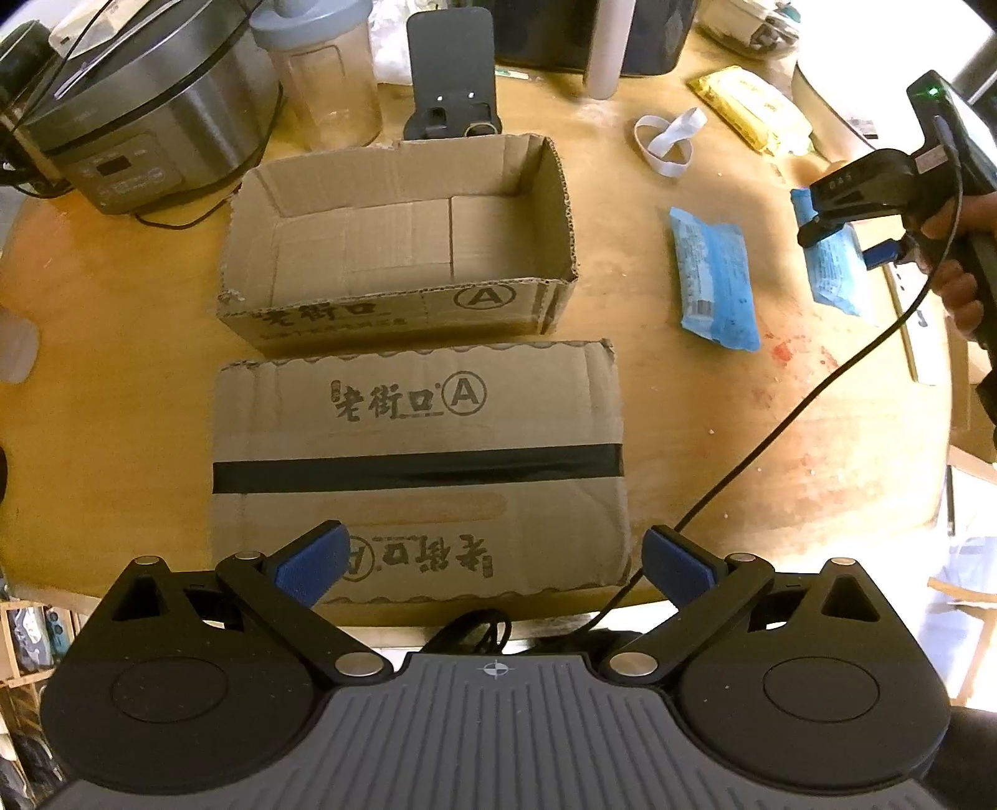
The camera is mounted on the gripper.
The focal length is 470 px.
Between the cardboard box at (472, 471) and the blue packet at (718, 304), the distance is 24.1 cm.
